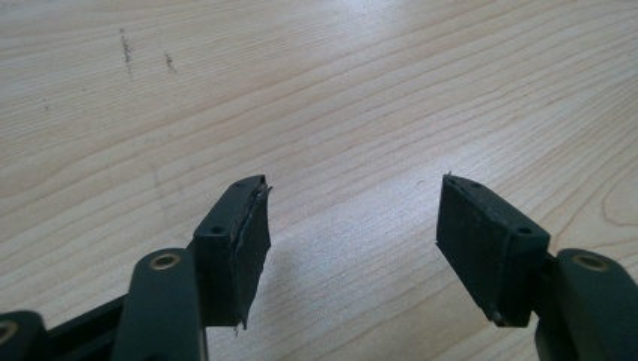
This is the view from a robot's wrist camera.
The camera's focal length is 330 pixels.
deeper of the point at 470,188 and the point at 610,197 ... point at 610,197
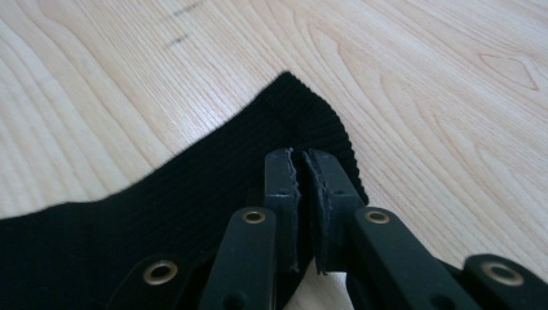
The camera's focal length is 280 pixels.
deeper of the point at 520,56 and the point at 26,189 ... point at 520,56
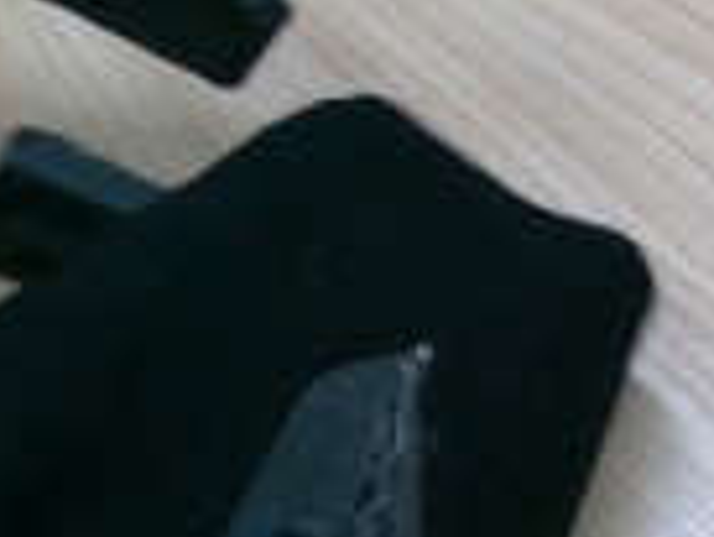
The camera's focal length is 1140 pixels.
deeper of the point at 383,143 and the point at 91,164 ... point at 383,143
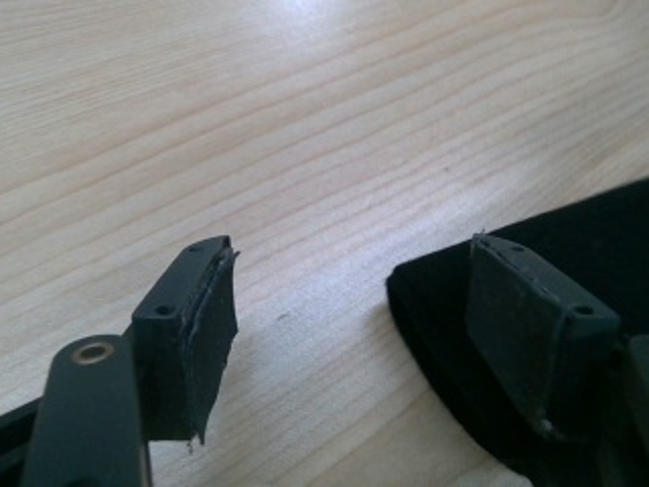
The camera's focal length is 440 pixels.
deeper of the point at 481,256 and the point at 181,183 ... point at 181,183
